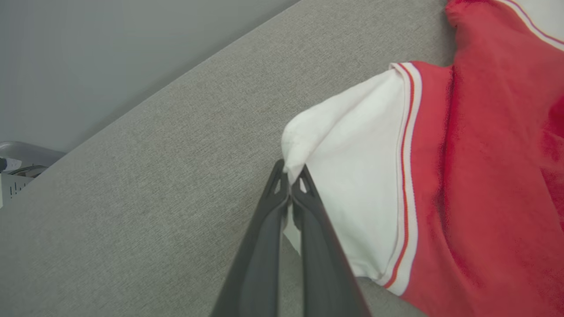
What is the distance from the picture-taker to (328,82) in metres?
0.203

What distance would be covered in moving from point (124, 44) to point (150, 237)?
0.344 metres

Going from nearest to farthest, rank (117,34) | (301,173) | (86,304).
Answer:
1. (301,173)
2. (86,304)
3. (117,34)

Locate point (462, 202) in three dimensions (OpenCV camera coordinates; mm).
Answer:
(129, 37, 149)

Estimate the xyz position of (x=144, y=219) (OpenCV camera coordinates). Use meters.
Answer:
(-0.117, 0.058, 0.182)

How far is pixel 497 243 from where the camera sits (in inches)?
5.48

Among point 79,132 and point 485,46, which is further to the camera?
point 79,132

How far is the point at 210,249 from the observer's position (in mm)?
169

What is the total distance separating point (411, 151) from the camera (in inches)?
6.28

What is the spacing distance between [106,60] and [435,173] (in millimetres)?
493

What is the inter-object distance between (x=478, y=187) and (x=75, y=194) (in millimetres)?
345

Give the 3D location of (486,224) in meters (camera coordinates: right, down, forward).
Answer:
(0.143, 0.051, 0.144)

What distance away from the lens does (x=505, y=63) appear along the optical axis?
0.168 m

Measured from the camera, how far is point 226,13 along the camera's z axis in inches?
15.84

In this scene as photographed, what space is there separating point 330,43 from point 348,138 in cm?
13.2

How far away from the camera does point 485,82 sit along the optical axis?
16.2 cm

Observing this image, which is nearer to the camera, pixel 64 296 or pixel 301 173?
pixel 301 173

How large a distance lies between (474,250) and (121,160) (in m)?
0.298

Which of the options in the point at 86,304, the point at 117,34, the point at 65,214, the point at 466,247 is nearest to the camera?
the point at 466,247

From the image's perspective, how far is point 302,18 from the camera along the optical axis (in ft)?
0.789

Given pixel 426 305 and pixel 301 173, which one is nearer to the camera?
pixel 301 173

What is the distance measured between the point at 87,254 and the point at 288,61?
0.256 m

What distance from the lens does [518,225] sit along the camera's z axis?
0.139m
